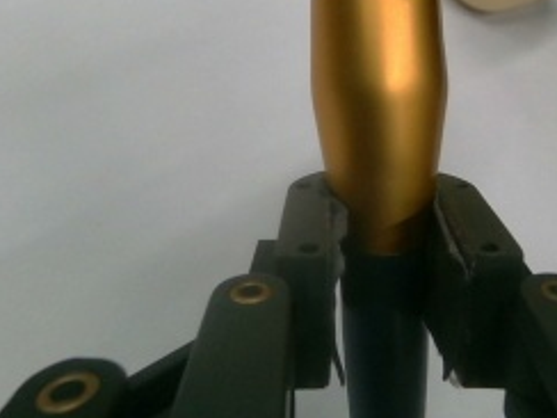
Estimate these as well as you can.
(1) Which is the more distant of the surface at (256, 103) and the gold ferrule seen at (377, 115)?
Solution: The surface at (256, 103) is the farther one.
